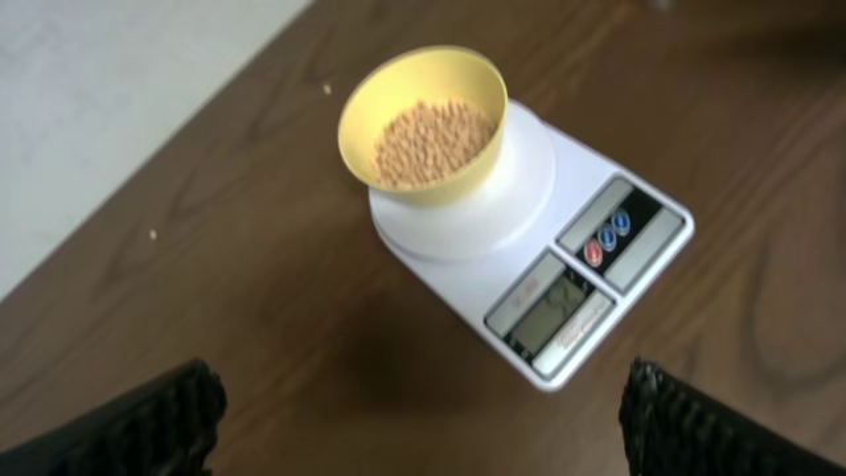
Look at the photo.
The z-distance from the camera to the pale yellow bowl @ (439, 73) is 32 centimetres.
The pale yellow bowl @ (439, 73) lies to the gripper's right.
